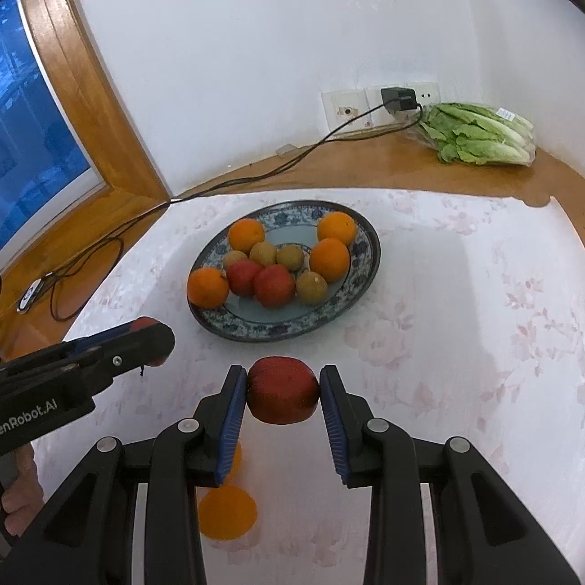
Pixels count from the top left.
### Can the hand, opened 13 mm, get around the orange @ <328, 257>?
No

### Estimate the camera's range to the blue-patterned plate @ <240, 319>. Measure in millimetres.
~223 mm

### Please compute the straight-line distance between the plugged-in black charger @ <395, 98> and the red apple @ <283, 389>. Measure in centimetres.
~50.1 cm

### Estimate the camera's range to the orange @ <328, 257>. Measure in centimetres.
~20.7 cm

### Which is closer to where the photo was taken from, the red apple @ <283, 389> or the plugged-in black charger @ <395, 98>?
The red apple

